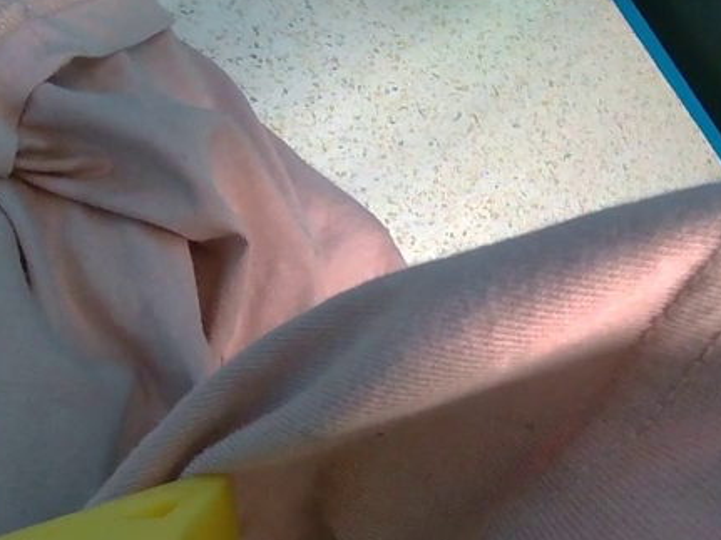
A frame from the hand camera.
From this vantage point, how far off is pixel <646, 39> (centimetres)? A rough figure will do. Answer in a sentence.
I'd estimate 53 centimetres.

From this vantage point, how far off is pixel <243, 460> (centimetres)? A rough figure will do. Answer in a sentence.
I'd estimate 8 centimetres.

From this vantage point, how far off is pixel <56, 106> (centimetres)? A rough figure will do. Answer in a sentence.
I'd estimate 20 centimetres.

From this vantage point, how far off is pixel <489, 341> (centimetres)? A rough figure will do. Answer in a sentence.
I'd estimate 6 centimetres.

From this vantage point, how far off is pixel <412, 422> (centimetres)? A rough figure will do. Answer in a sentence.
I'd estimate 7 centimetres.

